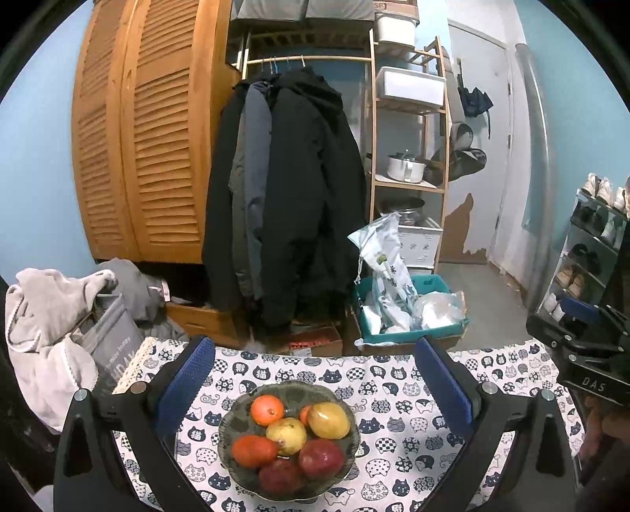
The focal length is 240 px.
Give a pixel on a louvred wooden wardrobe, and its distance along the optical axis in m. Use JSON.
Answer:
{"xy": [145, 149], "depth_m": 0.588}

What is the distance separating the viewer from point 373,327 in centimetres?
69.0

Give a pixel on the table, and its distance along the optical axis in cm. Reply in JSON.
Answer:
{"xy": [508, 362], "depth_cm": 44.8}

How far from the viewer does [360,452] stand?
0.32 metres

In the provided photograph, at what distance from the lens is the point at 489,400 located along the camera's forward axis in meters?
0.06

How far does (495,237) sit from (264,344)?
1.93 meters

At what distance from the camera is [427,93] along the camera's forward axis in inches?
22.75

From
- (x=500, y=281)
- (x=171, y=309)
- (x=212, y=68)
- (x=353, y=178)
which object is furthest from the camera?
(x=500, y=281)

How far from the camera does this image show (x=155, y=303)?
2.468ft

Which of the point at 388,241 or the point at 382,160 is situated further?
the point at 382,160

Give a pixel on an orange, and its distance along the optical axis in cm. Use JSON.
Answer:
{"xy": [267, 410], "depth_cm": 36.8}

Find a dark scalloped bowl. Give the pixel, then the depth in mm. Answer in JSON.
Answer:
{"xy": [236, 423], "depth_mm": 375}

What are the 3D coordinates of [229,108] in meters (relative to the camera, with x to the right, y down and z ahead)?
(-0.240, -0.452, 0.558)

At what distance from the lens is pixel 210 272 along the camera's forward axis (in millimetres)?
695

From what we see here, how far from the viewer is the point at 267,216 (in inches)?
23.36

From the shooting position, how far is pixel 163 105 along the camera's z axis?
1.700 ft

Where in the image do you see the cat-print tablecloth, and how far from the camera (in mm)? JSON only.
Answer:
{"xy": [393, 398], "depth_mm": 419}

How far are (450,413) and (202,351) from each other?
10.8cm

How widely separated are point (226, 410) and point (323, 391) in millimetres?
205

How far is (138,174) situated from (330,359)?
0.84 meters

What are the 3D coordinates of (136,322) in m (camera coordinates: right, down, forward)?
(-0.638, 0.204, 0.685)

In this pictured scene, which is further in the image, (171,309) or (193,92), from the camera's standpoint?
(171,309)

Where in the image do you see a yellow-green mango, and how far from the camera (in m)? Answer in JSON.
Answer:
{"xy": [328, 420], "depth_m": 0.325}
